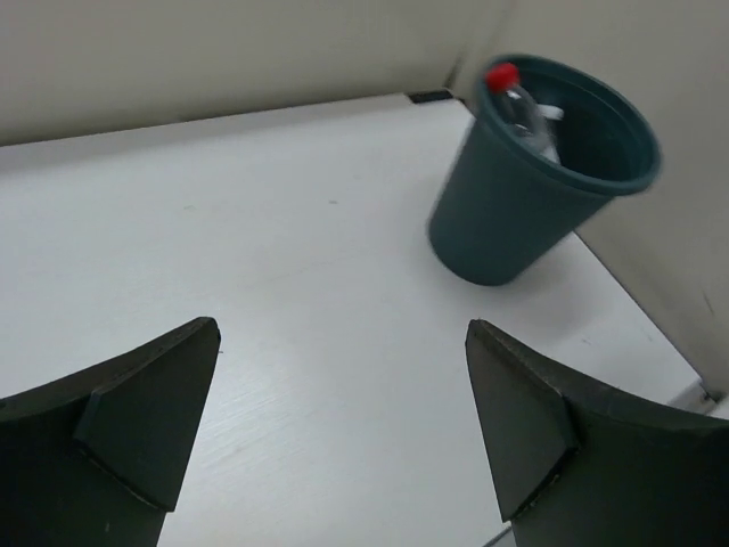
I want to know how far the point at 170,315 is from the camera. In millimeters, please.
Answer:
about 518 mm
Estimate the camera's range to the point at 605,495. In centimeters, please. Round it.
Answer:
about 7 cm
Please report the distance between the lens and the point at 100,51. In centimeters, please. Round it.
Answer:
about 56 cm
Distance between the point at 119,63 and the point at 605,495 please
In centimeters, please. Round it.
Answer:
about 70 cm
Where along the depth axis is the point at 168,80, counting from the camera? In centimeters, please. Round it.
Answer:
about 64 cm
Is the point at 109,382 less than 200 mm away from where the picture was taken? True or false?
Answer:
true
